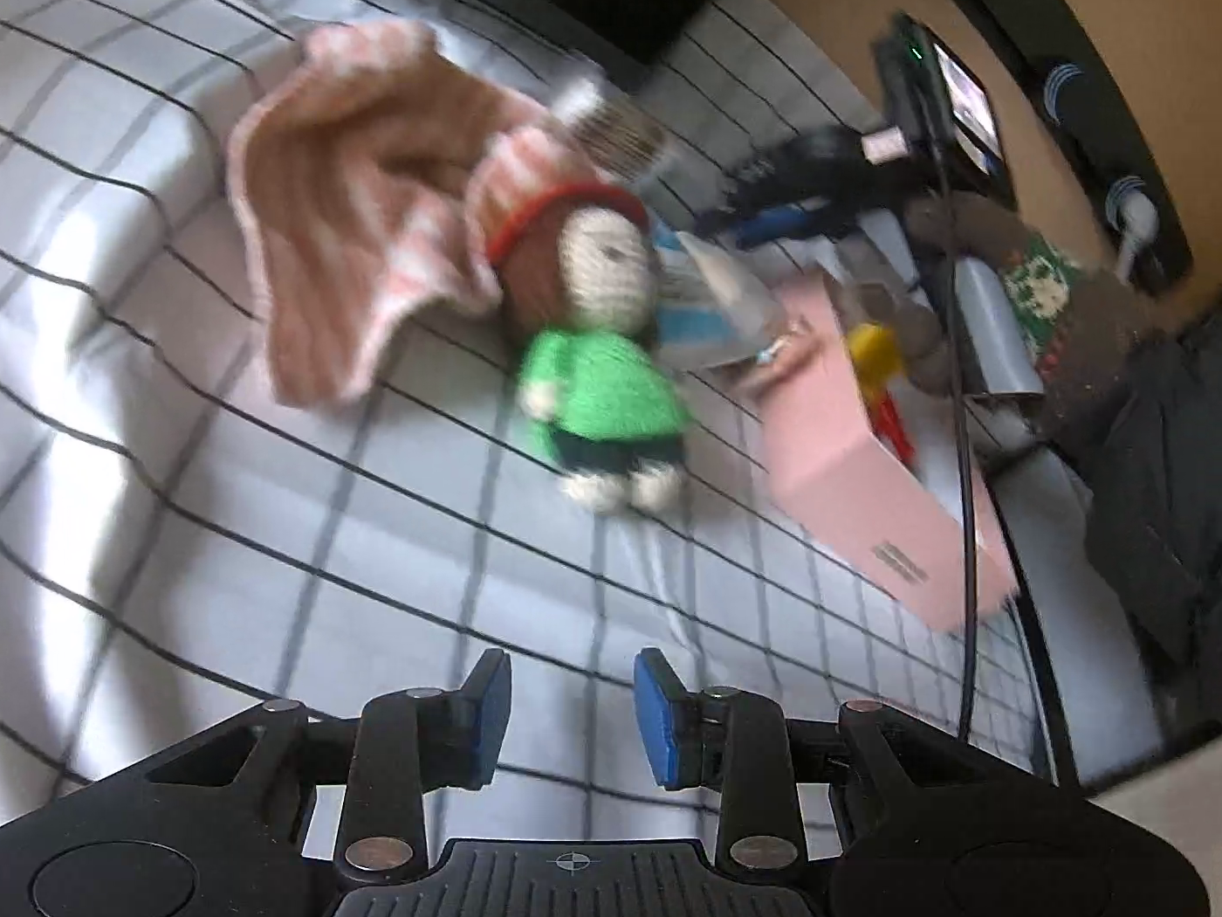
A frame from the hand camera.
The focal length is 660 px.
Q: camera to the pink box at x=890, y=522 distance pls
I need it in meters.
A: approximately 0.333 m
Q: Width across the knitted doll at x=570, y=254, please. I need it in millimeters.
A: approximately 55 mm
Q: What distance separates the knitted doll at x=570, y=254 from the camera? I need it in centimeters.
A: approximately 23.0 cm
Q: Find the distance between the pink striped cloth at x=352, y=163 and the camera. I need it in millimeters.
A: approximately 221 mm
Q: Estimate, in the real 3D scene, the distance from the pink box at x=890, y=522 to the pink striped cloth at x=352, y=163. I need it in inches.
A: approximately 12.5 in
